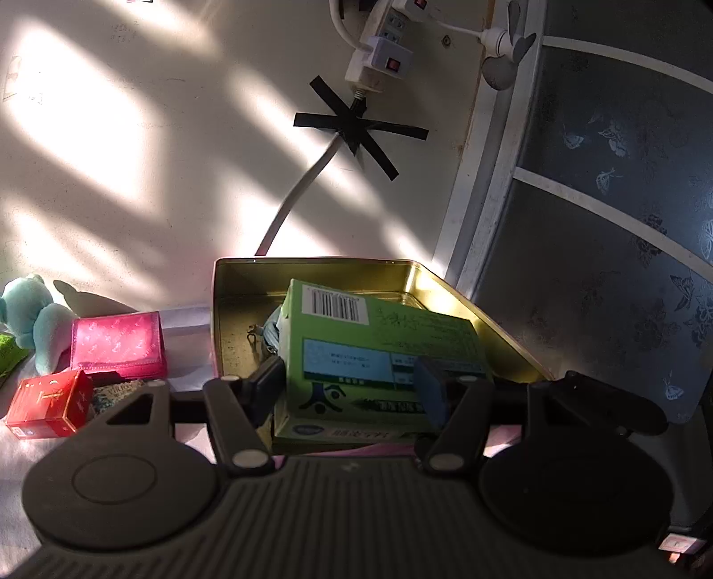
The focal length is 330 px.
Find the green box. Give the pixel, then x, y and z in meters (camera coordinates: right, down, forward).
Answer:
[379, 356], at (0.013, 0.030, 0.141)

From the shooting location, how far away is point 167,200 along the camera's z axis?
13.49 inches

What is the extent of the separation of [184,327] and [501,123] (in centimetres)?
61.4

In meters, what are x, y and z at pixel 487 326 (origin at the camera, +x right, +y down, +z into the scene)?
(0.170, 0.049, 0.381)

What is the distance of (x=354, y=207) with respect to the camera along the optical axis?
1.638 feet

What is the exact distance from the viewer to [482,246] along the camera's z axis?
0.608 meters

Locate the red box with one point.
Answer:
(49, 403)

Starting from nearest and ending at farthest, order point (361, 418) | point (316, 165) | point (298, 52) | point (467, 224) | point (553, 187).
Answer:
point (361, 418), point (298, 52), point (316, 165), point (553, 187), point (467, 224)

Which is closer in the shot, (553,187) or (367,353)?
(367,353)

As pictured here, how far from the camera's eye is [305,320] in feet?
0.474

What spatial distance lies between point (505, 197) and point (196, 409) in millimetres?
612

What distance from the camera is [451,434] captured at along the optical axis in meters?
0.069

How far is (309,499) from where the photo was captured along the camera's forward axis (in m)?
0.051

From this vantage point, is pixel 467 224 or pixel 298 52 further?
pixel 467 224

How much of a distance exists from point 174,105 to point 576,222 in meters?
0.602

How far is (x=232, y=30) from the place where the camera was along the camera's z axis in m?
0.278

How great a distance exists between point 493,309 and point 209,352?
52.9 centimetres

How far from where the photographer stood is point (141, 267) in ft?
1.182

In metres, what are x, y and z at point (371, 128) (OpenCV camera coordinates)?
(0.033, -0.227, 0.441)
